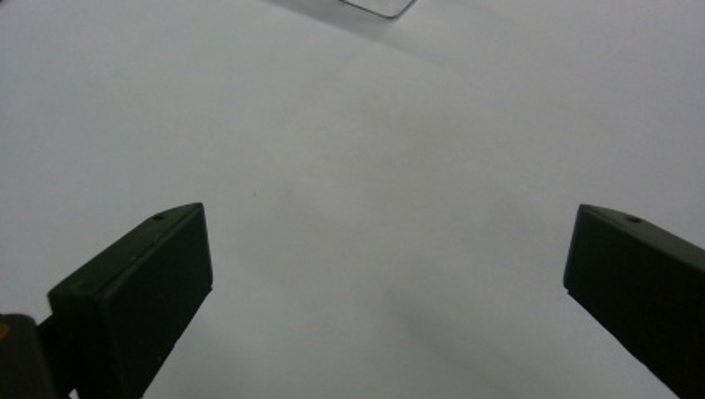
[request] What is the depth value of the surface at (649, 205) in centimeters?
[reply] about 17 centimetres
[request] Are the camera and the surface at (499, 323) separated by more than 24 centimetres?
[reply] nope
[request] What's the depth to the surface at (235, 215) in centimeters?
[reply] about 18 centimetres
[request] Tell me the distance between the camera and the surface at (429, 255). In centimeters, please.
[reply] about 17 centimetres
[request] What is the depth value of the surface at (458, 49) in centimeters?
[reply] about 23 centimetres
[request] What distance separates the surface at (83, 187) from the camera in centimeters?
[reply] about 20 centimetres
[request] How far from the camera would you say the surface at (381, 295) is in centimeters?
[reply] about 16 centimetres
